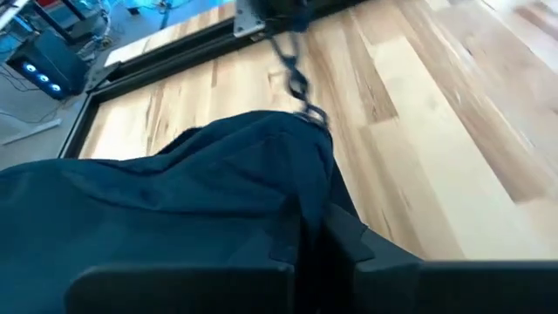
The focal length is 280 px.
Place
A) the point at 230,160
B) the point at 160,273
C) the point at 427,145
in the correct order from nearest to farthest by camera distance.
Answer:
the point at 160,273, the point at 230,160, the point at 427,145

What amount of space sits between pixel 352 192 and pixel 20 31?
393.3 cm

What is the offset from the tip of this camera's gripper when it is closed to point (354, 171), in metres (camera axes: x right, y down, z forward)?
(0.058, -0.008, 0.153)

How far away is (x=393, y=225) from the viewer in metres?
0.224

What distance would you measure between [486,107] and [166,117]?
15.34 inches

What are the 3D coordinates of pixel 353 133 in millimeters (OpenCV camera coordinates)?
(74, -26, 286)

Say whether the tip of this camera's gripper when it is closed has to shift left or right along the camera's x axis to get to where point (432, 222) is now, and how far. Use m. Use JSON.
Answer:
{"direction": "right", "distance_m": 0.107}

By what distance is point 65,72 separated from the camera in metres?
2.853

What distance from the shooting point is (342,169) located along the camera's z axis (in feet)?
0.882

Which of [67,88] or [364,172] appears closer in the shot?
[364,172]

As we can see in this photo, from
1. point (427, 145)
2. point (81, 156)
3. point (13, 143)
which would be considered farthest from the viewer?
point (13, 143)

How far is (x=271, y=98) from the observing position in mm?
358

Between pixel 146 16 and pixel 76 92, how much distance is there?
124.9 centimetres

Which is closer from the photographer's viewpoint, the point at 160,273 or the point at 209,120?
the point at 160,273

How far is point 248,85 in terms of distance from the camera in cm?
38.9

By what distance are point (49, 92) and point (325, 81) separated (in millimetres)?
3562

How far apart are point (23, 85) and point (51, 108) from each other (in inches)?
12.96

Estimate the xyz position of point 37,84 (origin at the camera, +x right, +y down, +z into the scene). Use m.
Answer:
(-2.426, -0.751, 2.787)

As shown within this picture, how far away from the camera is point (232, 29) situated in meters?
0.478

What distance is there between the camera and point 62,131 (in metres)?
2.542

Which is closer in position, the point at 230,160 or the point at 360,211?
the point at 230,160

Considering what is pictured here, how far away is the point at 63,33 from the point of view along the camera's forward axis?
10.887 feet

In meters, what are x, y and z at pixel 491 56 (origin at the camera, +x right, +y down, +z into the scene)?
(0.212, -0.104, 0.282)

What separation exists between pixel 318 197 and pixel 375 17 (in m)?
0.368

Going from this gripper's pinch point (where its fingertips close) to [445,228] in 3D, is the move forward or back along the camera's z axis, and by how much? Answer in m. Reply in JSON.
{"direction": "forward", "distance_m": 0.101}

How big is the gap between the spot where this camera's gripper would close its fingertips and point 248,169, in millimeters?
33

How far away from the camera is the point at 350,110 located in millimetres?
304
